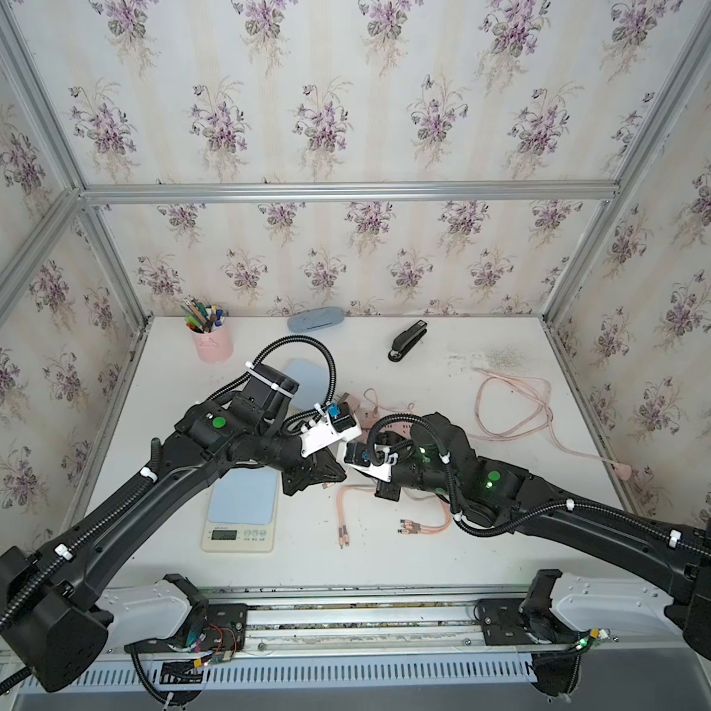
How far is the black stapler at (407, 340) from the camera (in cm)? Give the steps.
Edge pixels: (387, 357), (427, 322)
Physical span ~ 14.9 cm
Apparent span = sqrt((427 - 387)**2 + (357 - 322)**2) = 53 px
Focal length ~ 430 px
Depth = focal length * physical span / apparent span = 430 * 14.9 / 53 = 120.9 cm
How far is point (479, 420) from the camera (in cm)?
100.3
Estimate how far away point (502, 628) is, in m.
0.74
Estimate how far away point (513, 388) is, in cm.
106.1
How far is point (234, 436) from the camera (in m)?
0.50
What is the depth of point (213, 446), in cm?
49.0
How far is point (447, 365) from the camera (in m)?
1.12
